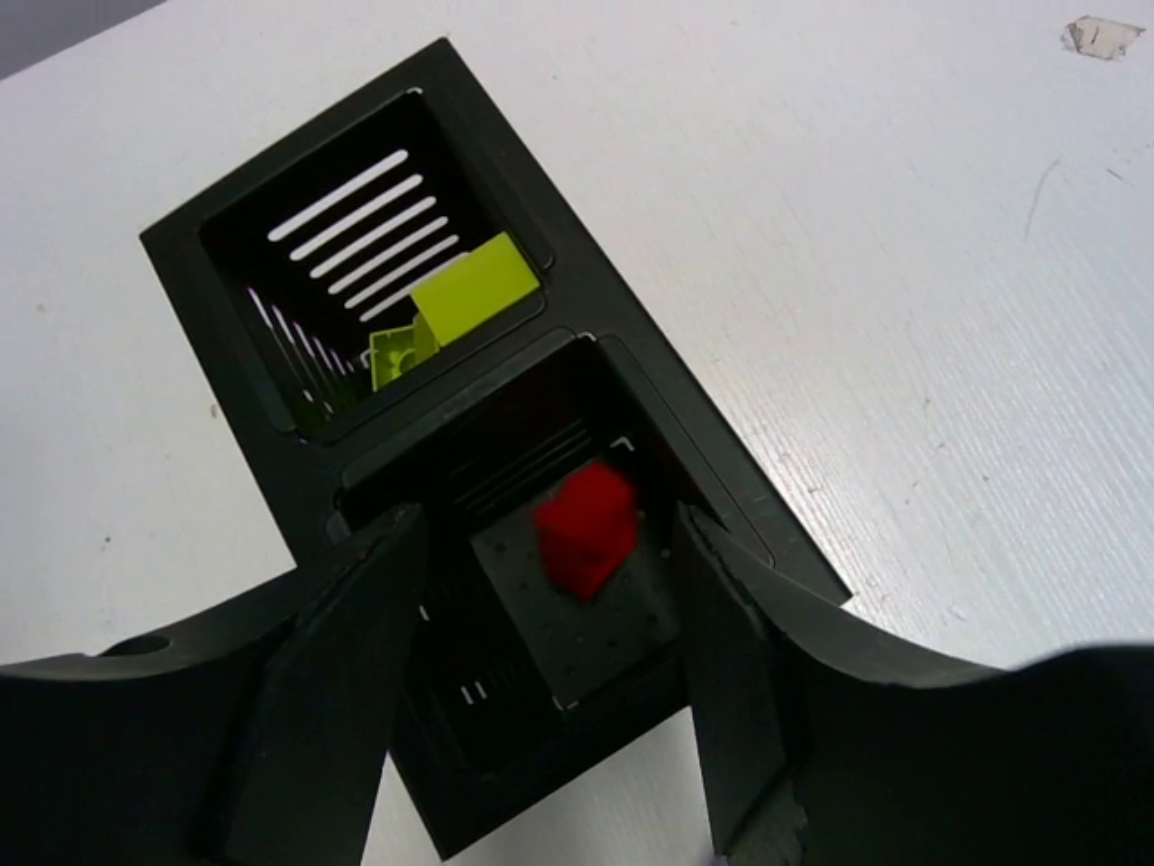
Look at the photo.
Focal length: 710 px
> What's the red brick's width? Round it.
2 inches
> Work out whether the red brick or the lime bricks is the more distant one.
the red brick
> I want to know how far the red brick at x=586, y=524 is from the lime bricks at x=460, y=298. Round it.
4 inches
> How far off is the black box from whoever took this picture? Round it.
7 inches
